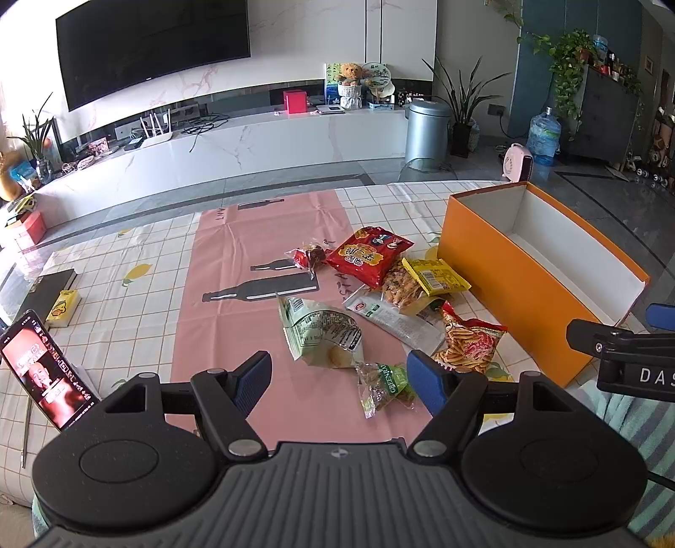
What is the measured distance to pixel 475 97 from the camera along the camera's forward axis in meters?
1.741

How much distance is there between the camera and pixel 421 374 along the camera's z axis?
116 mm

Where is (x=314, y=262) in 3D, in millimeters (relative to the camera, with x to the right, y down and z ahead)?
(-33, -29, 461)

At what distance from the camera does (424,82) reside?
174.4 cm

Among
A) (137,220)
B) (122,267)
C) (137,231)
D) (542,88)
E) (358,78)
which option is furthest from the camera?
(542,88)

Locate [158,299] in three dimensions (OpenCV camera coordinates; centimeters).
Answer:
(-27.7, 2.7, 43.0)

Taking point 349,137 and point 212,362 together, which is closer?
point 212,362

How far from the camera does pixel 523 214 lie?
0.515 m

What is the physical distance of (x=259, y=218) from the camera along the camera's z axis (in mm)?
583

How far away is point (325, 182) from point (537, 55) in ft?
6.811

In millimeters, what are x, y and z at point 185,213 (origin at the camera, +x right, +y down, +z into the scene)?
(-767, -347, 1426)

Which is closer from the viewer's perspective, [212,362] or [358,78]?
[212,362]

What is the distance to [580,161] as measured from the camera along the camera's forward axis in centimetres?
213.2

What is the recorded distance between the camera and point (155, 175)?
1.528 meters

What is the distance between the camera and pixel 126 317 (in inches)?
15.87

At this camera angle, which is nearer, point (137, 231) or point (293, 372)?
point (293, 372)

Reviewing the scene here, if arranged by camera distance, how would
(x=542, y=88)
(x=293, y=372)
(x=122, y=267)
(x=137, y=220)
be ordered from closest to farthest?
1. (x=293, y=372)
2. (x=122, y=267)
3. (x=137, y=220)
4. (x=542, y=88)

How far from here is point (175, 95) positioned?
4.783 ft

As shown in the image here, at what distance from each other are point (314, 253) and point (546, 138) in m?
2.372

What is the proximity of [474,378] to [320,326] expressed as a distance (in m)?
0.232

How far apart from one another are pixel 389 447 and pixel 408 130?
6.159ft

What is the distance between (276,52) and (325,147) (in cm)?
67.5

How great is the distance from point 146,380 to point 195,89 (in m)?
1.986
